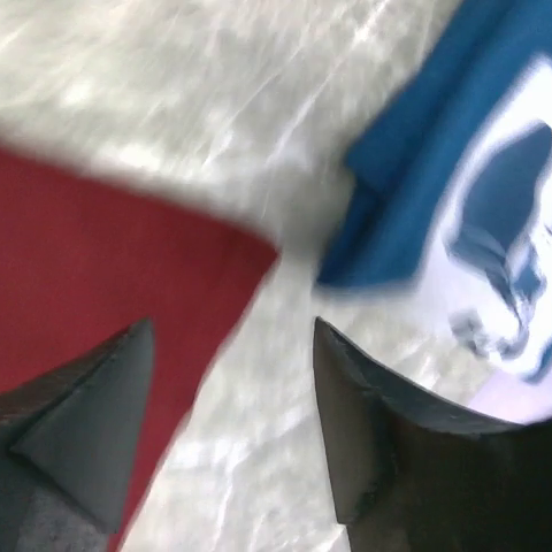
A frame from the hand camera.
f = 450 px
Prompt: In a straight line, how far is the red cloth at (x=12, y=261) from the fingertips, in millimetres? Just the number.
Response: 103

